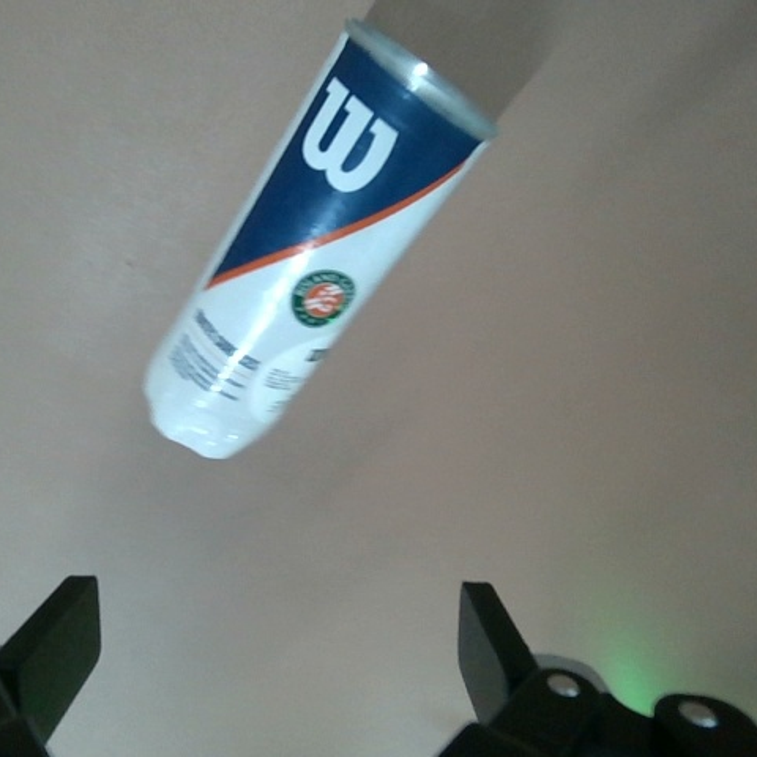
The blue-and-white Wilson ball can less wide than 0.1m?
Yep.
